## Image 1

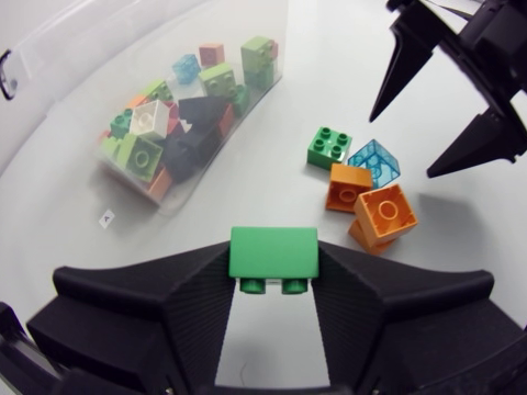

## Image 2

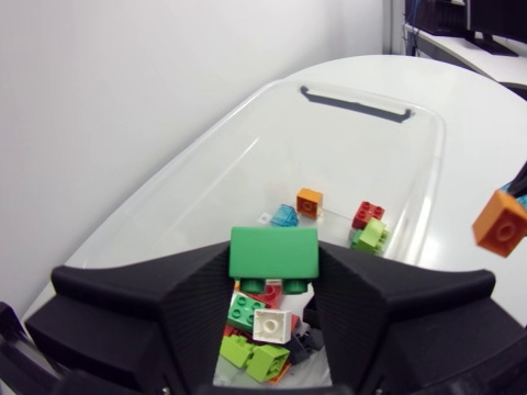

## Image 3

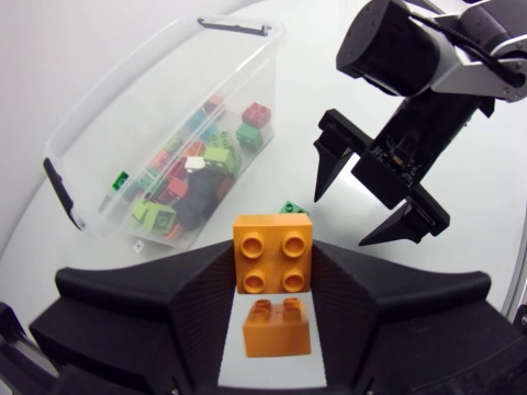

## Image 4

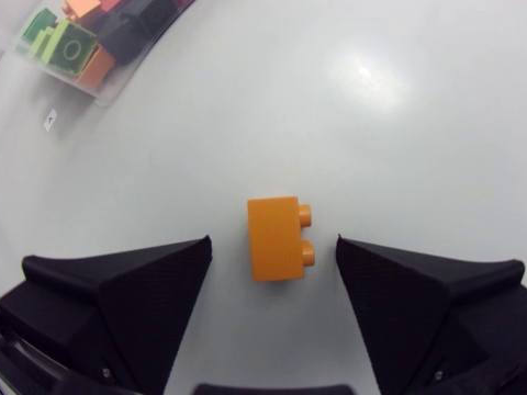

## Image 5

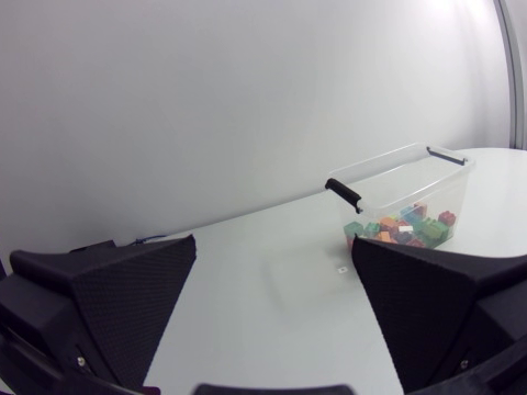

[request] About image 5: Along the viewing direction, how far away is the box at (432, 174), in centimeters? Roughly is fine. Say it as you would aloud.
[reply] forty-nine centimetres
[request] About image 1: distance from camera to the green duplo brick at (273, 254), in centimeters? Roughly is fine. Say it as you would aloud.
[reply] eight centimetres
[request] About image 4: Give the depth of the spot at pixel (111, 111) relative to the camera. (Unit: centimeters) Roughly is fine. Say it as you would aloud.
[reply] fourteen centimetres
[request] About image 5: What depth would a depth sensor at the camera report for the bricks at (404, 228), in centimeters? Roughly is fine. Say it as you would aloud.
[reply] thirty-seven centimetres
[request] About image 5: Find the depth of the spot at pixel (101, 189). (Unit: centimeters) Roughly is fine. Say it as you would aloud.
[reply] seventy-three centimetres
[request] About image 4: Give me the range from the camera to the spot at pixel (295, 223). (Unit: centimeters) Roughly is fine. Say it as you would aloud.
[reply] nine centimetres
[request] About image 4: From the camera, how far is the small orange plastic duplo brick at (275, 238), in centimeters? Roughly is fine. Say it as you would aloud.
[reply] nine centimetres
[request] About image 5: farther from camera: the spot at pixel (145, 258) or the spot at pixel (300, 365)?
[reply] the spot at pixel (300, 365)
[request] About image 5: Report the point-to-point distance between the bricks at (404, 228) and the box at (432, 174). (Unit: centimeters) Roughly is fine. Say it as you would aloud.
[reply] twenty-two centimetres
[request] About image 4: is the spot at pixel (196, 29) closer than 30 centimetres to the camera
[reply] yes
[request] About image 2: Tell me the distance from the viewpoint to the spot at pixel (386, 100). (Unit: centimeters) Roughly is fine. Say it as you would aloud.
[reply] twenty centimetres
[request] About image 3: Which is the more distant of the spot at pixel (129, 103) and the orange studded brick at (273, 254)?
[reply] the spot at pixel (129, 103)
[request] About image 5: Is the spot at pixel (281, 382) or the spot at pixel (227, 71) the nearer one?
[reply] the spot at pixel (281, 382)
